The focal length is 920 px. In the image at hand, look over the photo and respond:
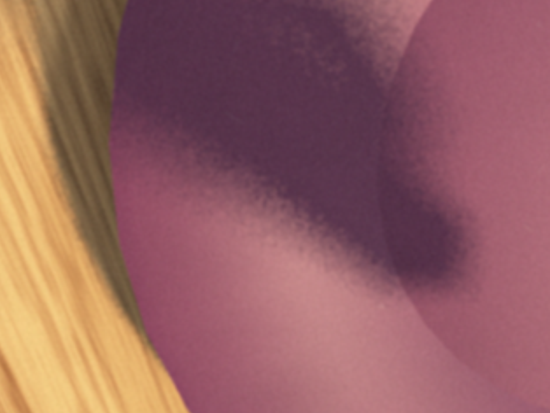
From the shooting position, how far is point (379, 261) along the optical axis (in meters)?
0.148

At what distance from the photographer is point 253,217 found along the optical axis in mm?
138

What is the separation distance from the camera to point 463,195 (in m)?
0.144

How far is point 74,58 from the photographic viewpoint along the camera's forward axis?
0.141m

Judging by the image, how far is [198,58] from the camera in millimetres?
126

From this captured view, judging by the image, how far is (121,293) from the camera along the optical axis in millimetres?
157

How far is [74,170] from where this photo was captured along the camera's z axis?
0.487ft

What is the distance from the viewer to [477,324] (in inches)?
6.03

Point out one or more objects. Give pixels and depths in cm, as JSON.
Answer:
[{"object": "plate", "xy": [524, 191], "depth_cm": 14.3}]
